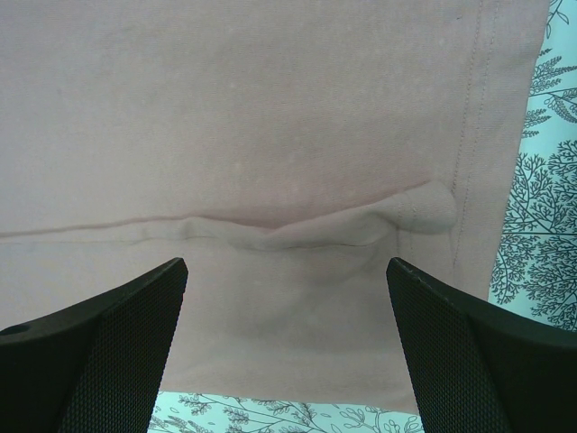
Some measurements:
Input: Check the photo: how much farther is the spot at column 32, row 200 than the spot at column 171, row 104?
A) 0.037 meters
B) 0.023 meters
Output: A)
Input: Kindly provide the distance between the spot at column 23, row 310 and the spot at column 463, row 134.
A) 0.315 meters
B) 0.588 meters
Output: A)
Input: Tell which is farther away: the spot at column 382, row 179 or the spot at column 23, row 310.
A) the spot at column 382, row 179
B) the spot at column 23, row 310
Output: B)
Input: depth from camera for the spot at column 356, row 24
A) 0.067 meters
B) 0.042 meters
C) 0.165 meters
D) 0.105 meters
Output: C)
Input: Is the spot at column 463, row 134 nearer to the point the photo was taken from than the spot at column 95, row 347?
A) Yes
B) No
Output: B)
